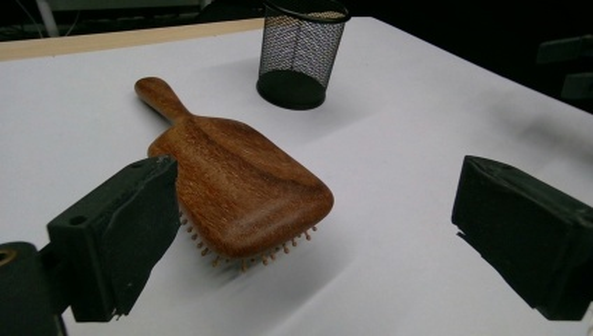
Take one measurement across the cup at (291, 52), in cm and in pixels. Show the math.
Actual size ≈ 7.7 cm
Endpoints: (261, 49), (335, 57)
Apparent size = √((335 − 261)² + (57 − 49)²) = 74 px
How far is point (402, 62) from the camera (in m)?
0.499
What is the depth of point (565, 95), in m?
0.303
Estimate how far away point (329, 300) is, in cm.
18.8
